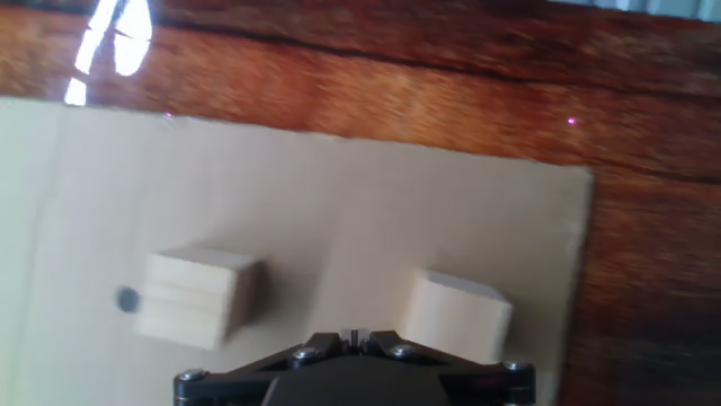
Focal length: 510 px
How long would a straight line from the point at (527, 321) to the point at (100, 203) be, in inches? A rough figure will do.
14 inches
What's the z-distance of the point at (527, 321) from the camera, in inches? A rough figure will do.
16 inches
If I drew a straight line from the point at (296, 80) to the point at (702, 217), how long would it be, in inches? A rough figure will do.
13 inches
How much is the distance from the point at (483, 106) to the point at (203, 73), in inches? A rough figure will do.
9 inches
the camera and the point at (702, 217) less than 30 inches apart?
yep
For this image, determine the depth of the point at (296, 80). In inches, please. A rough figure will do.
16 inches
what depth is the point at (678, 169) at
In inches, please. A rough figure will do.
15 inches
